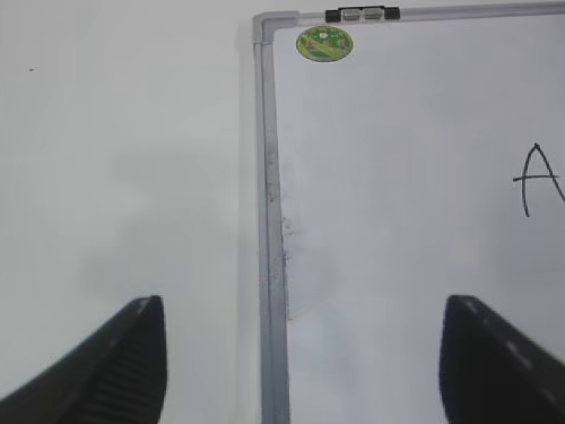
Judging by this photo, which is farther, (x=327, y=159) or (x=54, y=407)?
(x=327, y=159)

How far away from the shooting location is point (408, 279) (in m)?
0.387

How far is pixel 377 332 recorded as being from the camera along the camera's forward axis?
0.366 metres

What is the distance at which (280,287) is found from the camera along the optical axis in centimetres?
38.7

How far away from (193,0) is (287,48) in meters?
0.131

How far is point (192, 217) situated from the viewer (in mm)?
425

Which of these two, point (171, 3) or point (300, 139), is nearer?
point (300, 139)

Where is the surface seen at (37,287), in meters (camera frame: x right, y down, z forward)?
(-0.170, 0.052, 0.395)

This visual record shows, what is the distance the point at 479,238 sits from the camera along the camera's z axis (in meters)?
0.404

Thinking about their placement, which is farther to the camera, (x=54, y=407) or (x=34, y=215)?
(x=34, y=215)

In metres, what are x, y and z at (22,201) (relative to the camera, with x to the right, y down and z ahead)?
(-0.201, -0.008, 0.437)

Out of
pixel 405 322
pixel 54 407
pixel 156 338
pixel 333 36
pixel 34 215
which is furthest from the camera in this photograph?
pixel 333 36

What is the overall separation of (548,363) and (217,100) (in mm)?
438

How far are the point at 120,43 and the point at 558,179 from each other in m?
0.415

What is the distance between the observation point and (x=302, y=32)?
541 millimetres

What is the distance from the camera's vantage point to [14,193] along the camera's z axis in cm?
44.2

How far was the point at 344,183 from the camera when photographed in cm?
43.6

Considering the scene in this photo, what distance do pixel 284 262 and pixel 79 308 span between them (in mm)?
142

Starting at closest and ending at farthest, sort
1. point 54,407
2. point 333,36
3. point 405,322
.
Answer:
point 54,407, point 405,322, point 333,36

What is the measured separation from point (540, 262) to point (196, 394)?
25.0 centimetres

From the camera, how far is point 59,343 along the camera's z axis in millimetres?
371

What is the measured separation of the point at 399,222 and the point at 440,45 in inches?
8.30

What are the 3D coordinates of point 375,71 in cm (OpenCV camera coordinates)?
(8.6, -12.9, 50.8)
